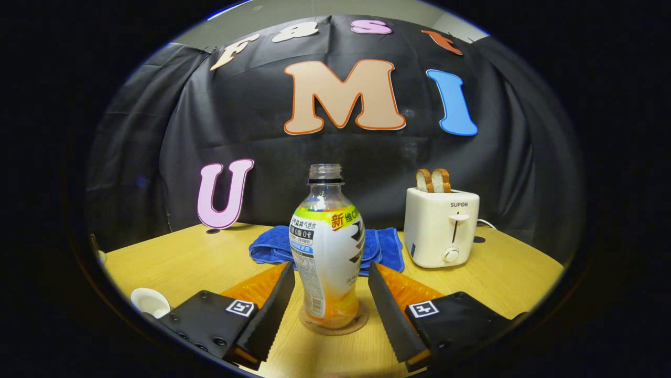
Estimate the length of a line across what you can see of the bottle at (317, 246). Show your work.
True span ≈ 5.4 cm
Edge pixels: (290, 246), (363, 246)
Span in pixels = 363 - 290 = 73 px
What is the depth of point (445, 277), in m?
0.23
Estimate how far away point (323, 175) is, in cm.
12.1
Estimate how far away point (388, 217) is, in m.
0.50
